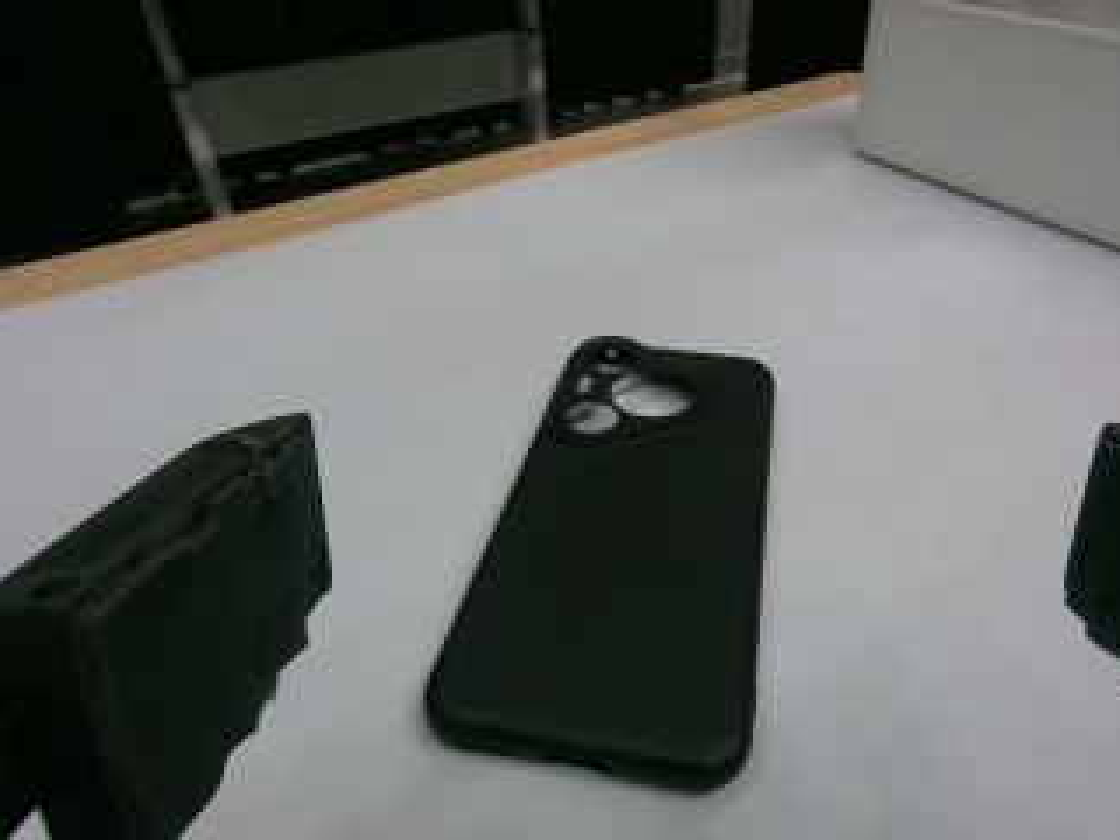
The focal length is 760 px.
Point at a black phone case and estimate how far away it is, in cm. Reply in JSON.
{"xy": [593, 673], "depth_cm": 18.2}
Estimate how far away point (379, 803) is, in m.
0.167
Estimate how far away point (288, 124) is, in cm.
157.8
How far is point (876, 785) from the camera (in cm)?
17.1
